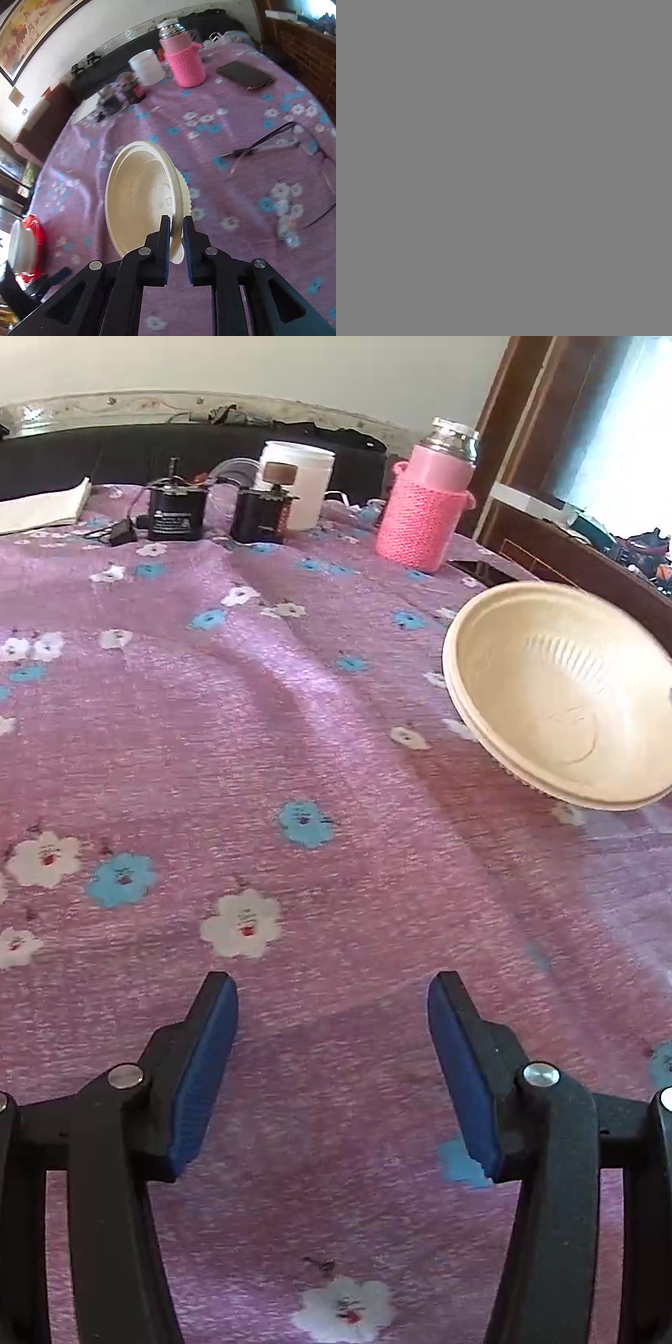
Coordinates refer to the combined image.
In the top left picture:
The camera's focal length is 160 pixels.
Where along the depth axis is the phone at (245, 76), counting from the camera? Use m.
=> Roughly 0.294 m from the viewpoint.
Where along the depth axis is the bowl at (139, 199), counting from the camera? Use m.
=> Roughly 0.206 m from the viewpoint.
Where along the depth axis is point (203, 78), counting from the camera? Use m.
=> Roughly 0.350 m from the viewpoint.
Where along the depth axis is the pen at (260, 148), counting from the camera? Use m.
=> Roughly 0.206 m from the viewpoint.
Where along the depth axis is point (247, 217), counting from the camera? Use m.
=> Roughly 0.170 m from the viewpoint.
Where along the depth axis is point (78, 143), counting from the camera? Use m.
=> Roughly 0.467 m from the viewpoint.
